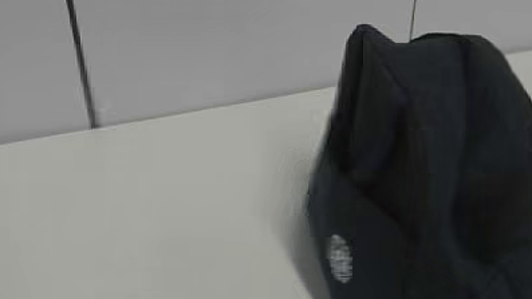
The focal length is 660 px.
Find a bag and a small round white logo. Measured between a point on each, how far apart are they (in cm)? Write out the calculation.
Bag: pixel (430, 207), depth ≈ 36.7 cm
Small round white logo: pixel (338, 247), depth ≈ 44.6 cm
Gap across the image ≈ 5.5 cm
Depth gap = 44.6 - 36.7 = 7.9 cm
Straight-line distance = √(gap across the image² + depth gap²) = √(5.5² + 7.9²) = 9.6 cm
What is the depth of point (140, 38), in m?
0.656
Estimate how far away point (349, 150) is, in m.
0.451
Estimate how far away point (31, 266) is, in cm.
51.1
